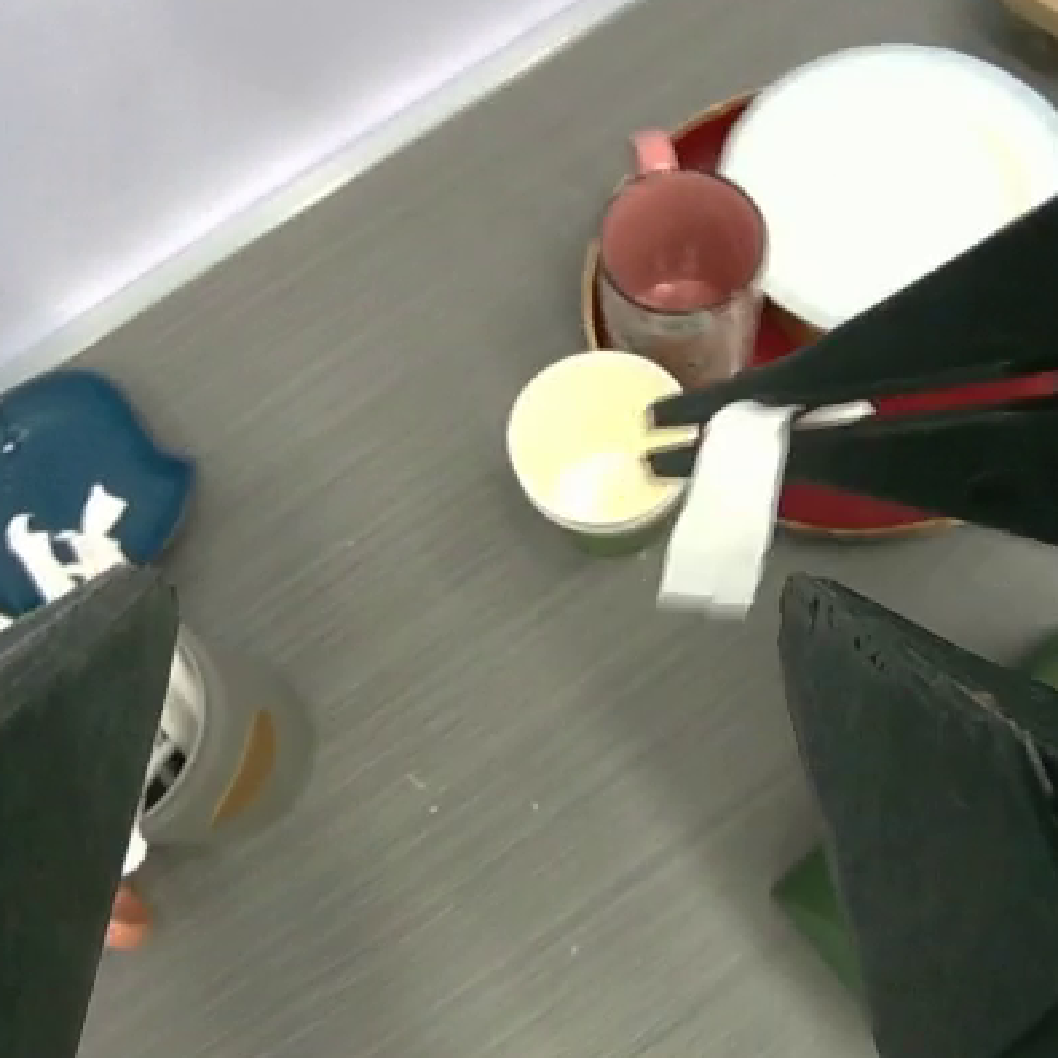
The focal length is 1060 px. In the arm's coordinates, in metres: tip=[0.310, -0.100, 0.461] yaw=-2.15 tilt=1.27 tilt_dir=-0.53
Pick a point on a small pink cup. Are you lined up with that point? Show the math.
Small pink cup: at (684, 231)
Spot straight below the gripper: (623, 809)
Offset right in the picture ≈ 0.052 m
Offset up in the picture ≈ 0.273 m
Picture right, in the arm's axes = (cos(yaw), sin(yaw)) = (cos(-2.15), sin(-2.15)) = (-0.547, -0.837)
Picture up, in the arm's axes = (-sin(yaw), cos(yaw)) = (0.837, -0.547)
Move = offset right × picture right + offset up × picture up = 0.052 × (-0.547, -0.837) + 0.273 × (0.837, -0.547) = (0.200, -0.193) m
Goal = tip + move = (0.310, -0.100) + (0.200, -0.193) = (0.510, -0.293) m
Length of the move = √(0.200² + (-0.193)²) = 0.278 m
Lined up (within 0.02 m)? 0.278 ≥ 0.02, so no
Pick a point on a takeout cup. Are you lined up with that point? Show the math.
Takeout cup: at (582, 437)
Spot straight below the gripper: (623, 809)
Offset right in the picture ≈ -0.005 m
Offset up in the picture ≈ 0.161 m
Picture right, in the arm's axes = (cos(yaw), sin(yaw)) = (cos(-2.15), sin(-2.15)) = (-0.547, -0.837)
Picture up, in the arm's axes = (-sin(yaw), cos(yaw)) = (0.837, -0.547)
Move = offset right × picture right + offset up × picture up = -0.005 × (-0.547, -0.837) + 0.161 × (0.837, -0.547) = (0.137, -0.084) m
Goal = tip + move = (0.310, -0.100) + (0.137, -0.084) = (0.447, -0.184) m
Length of the move = √(0.137² + (-0.084)²) = 0.161 m
Lined up (within 0.02 m)? 0.161 ≥ 0.02, so no
